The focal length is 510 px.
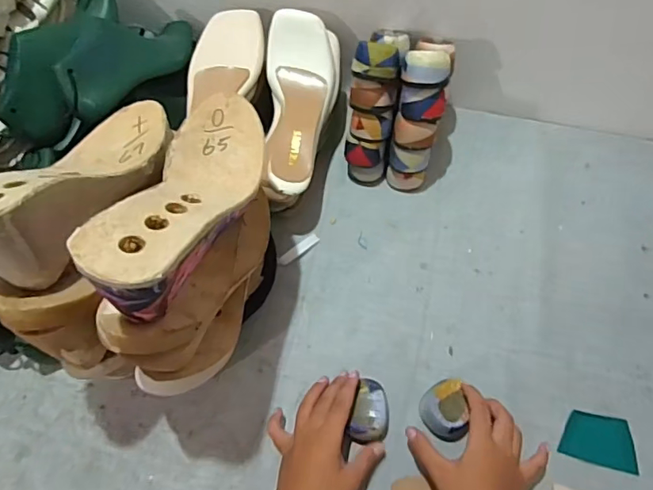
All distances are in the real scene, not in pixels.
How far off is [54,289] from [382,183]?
17.15 inches

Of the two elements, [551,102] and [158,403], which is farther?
[551,102]

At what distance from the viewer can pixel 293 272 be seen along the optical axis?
25.51 inches

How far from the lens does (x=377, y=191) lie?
2.285ft

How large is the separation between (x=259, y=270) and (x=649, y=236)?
1.634 feet

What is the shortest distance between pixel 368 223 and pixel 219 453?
32.9cm

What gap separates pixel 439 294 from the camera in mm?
642

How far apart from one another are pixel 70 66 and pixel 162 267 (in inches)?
15.35

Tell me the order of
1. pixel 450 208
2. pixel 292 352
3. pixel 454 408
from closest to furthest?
pixel 454 408
pixel 292 352
pixel 450 208

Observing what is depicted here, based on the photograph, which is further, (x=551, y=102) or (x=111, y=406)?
(x=551, y=102)

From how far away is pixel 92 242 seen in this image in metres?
0.31

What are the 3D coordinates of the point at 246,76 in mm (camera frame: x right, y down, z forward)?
(-99, -209, 631)

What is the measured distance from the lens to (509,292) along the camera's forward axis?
0.64 meters

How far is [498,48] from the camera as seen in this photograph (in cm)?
64.1

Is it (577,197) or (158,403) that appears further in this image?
(577,197)

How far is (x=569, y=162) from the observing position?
28.09 inches

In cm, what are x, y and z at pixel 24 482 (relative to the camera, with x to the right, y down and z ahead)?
(-32.3, 25.4, 54.9)

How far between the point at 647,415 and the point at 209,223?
1.730 feet

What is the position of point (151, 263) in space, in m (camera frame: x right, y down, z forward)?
(-0.106, 0.011, 0.309)

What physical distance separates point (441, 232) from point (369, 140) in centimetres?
15.4

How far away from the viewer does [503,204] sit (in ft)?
2.28

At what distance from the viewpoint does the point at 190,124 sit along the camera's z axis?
0.46 metres

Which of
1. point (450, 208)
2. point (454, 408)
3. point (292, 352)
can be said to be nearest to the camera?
point (454, 408)
